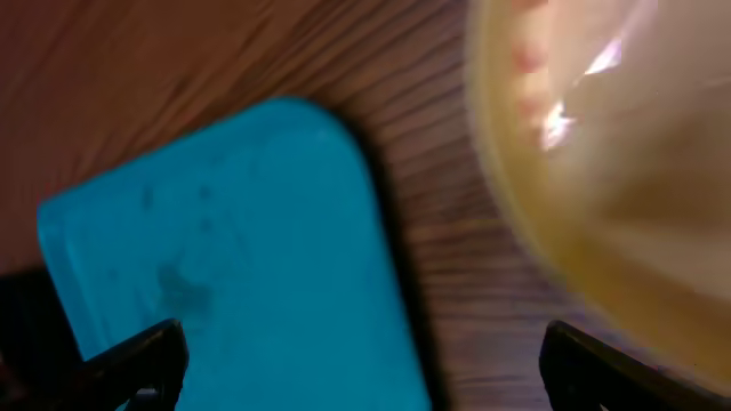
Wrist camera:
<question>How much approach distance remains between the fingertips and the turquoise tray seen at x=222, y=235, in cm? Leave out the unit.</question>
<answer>13.5</answer>
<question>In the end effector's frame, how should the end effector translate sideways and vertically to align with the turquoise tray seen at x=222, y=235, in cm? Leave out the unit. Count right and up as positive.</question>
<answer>(-9.1, -4.6)</answer>
